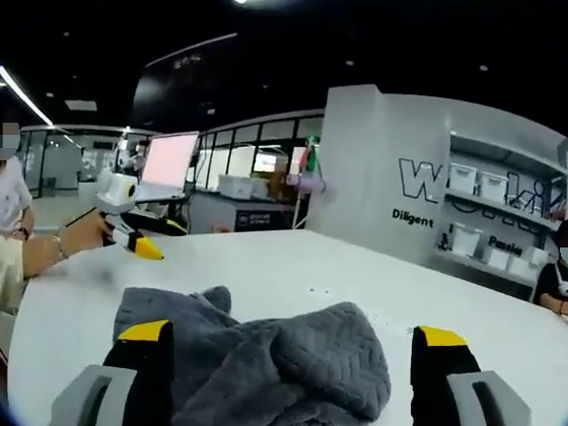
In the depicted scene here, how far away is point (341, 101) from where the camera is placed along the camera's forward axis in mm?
2708

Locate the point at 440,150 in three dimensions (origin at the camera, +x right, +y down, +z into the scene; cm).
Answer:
(185.3, -79.1, 199.2)

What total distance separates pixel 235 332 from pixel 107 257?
43.1cm

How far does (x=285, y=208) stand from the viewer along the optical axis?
2.811 metres

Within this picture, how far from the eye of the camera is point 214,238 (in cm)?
72.5

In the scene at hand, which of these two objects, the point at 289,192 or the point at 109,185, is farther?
the point at 289,192

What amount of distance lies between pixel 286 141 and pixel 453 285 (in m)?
4.144

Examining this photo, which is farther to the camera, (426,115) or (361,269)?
(426,115)

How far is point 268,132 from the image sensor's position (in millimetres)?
4662

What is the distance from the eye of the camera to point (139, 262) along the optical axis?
41.1cm

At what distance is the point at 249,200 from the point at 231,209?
0.265 m

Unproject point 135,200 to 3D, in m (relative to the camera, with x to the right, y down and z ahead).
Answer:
(-0.284, -0.030, 0.340)

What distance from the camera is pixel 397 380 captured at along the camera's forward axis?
0.186 m

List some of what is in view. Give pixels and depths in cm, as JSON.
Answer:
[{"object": "towel", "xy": [256, 367], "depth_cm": 14.3}]

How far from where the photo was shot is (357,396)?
114mm

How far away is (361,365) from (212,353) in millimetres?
139

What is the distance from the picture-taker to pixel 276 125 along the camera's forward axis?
4499 mm

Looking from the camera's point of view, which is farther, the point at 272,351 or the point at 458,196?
the point at 458,196
